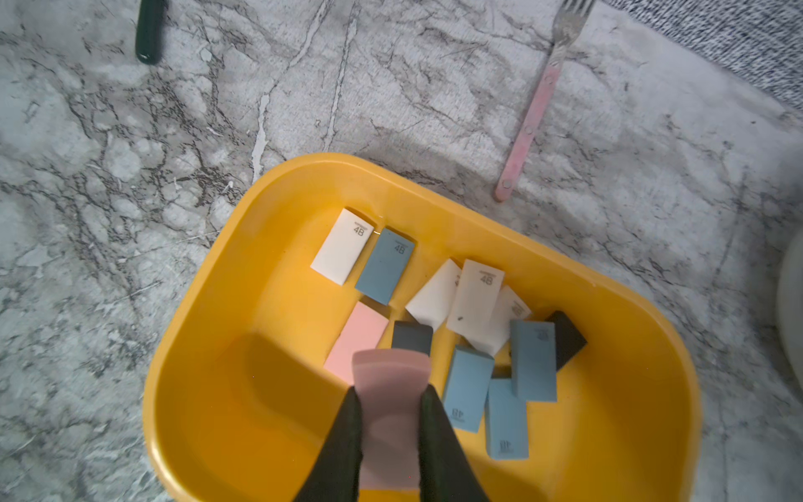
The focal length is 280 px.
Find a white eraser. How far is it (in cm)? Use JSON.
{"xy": [338, 253], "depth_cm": 19.0}
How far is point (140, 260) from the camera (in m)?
0.197
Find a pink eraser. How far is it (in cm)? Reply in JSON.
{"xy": [366, 323], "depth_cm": 18.3}
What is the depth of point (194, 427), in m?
0.136
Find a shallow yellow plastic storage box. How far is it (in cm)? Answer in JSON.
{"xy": [244, 396], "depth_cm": 17.4}
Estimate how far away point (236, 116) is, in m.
0.221
